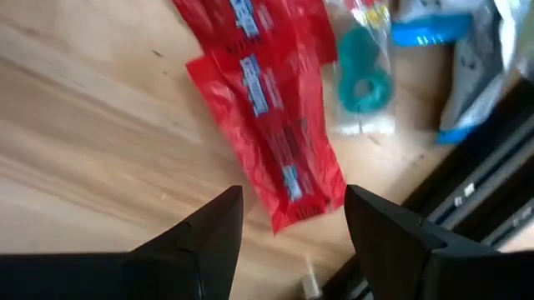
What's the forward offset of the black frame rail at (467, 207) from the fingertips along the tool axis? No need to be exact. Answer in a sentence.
In the gripper's forward direction, the gap from the tips to the black frame rail at (467, 207) measures 0.04 m.
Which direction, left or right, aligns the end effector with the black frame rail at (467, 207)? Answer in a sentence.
From the hand's current position, the black frame rail at (467, 207) is to the right.
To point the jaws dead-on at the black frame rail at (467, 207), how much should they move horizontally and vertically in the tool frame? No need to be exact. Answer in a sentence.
To line the gripper up with the black frame rail at (467, 207) in its own frame, it should move 0.11 m right and 0.03 m down.
